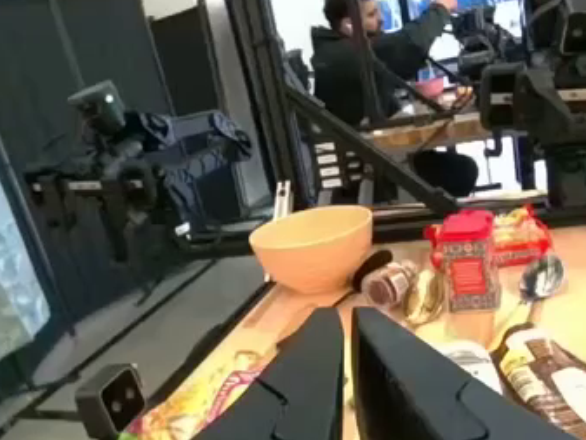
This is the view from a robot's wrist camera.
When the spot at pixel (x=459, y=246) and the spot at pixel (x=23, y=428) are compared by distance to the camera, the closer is the spot at pixel (x=459, y=246).
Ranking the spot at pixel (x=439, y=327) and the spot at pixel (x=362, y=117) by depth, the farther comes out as the spot at pixel (x=362, y=117).
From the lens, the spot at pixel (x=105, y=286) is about 3.3 meters away.
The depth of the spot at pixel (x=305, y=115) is 0.8 meters.
